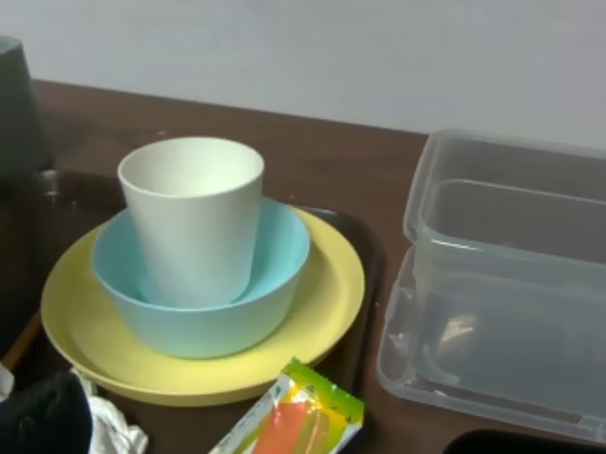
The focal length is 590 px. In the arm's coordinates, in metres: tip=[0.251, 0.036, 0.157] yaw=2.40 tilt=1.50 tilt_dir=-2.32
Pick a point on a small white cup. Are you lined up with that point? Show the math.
Small white cup: pixel (192, 176)
Where the gripper would land if lowered vertically: below the picture
Gap right in the picture ≈ -0.099 m
Gap up in the picture ≈ 0.244 m
Picture right, in the arm's axes = (cos(yaw), sin(yaw)) = (cos(2.40), sin(2.40)) = (-0.737, 0.675)
Picture up, in the arm's axes = (-sin(yaw), cos(yaw)) = (-0.675, -0.737)
Move = gap right * picture right + gap up * picture up = -0.099 * (-0.737, 0.675) + 0.244 * (-0.675, -0.737) = (-0.092, -0.247) m
Target = tip + move = (0.251, 0.036) + (-0.092, -0.247) = (0.159, -0.211) m
Distance to move = sqrt((-0.092)^2 + (-0.247)^2) = 0.264 m
Lined up (within 0.02 m)? 0.264 >= 0.02, so no
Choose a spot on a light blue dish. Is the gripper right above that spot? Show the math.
Light blue dish: pixel (203, 333)
Where the gripper would land if lowered vertically: below the picture
Gap right in the picture ≈ -0.078 m
Gap up in the picture ≈ 0.166 m
Picture right, in the arm's axes = (cos(yaw), sin(yaw)) = (cos(2.40), sin(2.40)) = (-0.737, 0.675)
Picture up, in the arm's axes = (-sin(yaw), cos(yaw)) = (-0.675, -0.737)
Move = gap right * picture right + gap up * picture up = -0.078 * (-0.737, 0.675) + 0.166 * (-0.675, -0.737) = (-0.055, -0.175) m
Target = tip + move = (0.251, 0.036) + (-0.055, -0.175) = (0.196, -0.139) m
Distance to move = sqrt((-0.055)^2 + (-0.175)^2) = 0.183 m
Lined up (within 0.02 m)? 0.183 >= 0.02, so no
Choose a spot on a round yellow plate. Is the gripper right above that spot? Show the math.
Round yellow plate: pixel (156, 378)
Where the gripper would land if lowered vertically: below the picture
Gap right in the picture ≈ -0.100 m
Gap up in the picture ≈ 0.155 m
Picture right, in the arm's axes = (cos(yaw), sin(yaw)) = (cos(2.40), sin(2.40)) = (-0.737, 0.675)
Picture up, in the arm's axes = (-sin(yaw), cos(yaw)) = (-0.675, -0.737)
Move = gap right * picture right + gap up * picture up = -0.100 * (-0.737, 0.675) + 0.155 * (-0.675, -0.737) = (-0.031, -0.182) m
Target = tip + move = (0.251, 0.036) + (-0.031, -0.182) = (0.220, -0.146) m
Distance to move = sqrt((-0.031)^2 + (-0.182)^2) = 0.185 m
Lined up (within 0.02 m)? 0.185 >= 0.02, so no
